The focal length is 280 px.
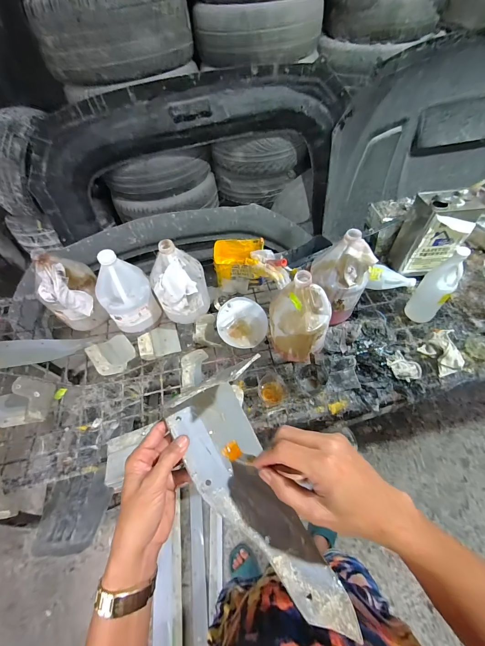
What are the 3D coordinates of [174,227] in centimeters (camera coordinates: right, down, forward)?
(-36.6, -51.4, 152.0)

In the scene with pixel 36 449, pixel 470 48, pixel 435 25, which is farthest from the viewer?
pixel 435 25

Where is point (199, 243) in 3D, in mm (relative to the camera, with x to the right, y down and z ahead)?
(-261, -480, 1704)

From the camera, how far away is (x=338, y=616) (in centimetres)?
26.4

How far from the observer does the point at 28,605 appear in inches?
46.94

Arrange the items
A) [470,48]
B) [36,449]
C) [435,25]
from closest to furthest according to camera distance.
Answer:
[36,449] → [470,48] → [435,25]

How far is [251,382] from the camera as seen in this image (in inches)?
31.74

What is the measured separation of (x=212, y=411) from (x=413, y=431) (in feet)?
4.88

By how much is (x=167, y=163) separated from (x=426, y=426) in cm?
195.0

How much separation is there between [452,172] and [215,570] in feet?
8.11

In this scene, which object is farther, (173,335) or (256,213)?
(256,213)

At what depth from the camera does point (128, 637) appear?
270 mm

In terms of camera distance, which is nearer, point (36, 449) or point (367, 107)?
point (36, 449)

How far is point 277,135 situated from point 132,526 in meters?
1.80

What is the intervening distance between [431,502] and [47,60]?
2611 mm

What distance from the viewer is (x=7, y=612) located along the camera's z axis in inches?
46.41

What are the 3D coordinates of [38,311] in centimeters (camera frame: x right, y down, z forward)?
(-75.5, -4.3, 103.9)

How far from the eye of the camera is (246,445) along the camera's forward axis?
1.156 ft

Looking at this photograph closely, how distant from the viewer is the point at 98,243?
1478mm

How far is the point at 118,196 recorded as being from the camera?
1.72 m

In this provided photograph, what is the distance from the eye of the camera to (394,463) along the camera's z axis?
135.9 cm

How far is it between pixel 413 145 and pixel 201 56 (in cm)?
120.7

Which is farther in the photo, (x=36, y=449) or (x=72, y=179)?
(x=72, y=179)
